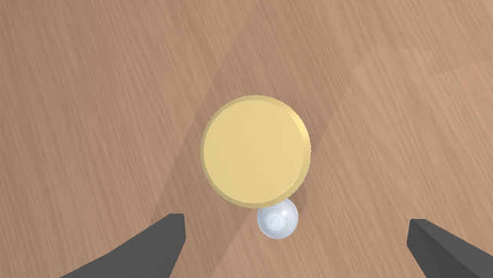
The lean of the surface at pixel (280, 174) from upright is 90 deg.
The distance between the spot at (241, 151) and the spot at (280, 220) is 0.10 m.
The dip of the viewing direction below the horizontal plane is 76 deg.
